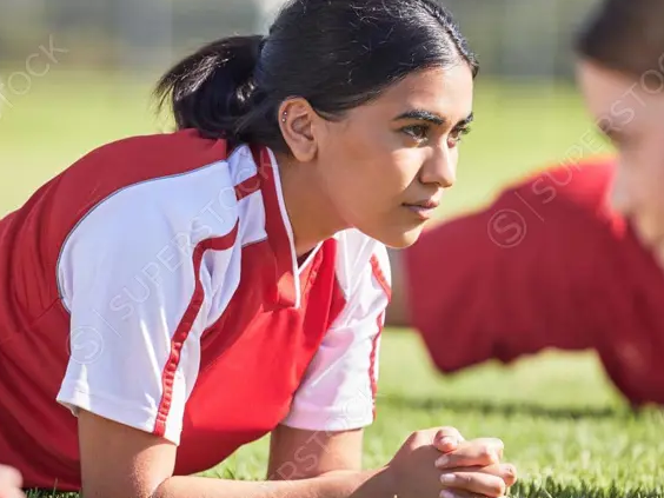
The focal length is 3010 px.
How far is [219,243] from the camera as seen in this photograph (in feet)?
25.6

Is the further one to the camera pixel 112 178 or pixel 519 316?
pixel 519 316

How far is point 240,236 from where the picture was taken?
7.98m

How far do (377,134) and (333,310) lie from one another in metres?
1.02

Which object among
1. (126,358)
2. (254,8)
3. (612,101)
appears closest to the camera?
(612,101)

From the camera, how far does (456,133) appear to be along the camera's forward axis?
324 inches

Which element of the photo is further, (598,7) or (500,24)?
(500,24)

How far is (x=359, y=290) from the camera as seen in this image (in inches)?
350

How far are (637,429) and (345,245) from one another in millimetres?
3846

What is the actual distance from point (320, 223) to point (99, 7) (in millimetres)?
57149

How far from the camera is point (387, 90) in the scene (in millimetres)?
7939

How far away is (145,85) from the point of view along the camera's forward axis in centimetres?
5883

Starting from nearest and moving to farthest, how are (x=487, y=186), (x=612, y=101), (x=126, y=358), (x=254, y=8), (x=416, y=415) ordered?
(x=612, y=101) < (x=126, y=358) < (x=416, y=415) < (x=487, y=186) < (x=254, y=8)

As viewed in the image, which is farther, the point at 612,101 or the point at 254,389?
the point at 254,389

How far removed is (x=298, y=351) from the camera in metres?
8.60

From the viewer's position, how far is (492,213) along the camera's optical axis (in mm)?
13213

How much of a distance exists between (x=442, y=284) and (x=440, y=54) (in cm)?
534

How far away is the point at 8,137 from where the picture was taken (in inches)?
1699

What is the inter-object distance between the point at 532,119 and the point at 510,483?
141 feet

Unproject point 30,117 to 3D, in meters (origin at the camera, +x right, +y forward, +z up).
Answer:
(-4.76, 47.36, 2.08)

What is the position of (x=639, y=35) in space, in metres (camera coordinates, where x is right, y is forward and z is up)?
(0.63, 6.14, 0.43)

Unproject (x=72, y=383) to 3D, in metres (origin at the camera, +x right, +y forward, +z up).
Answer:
(-0.65, 7.54, -0.34)

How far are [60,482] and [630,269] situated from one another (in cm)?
421
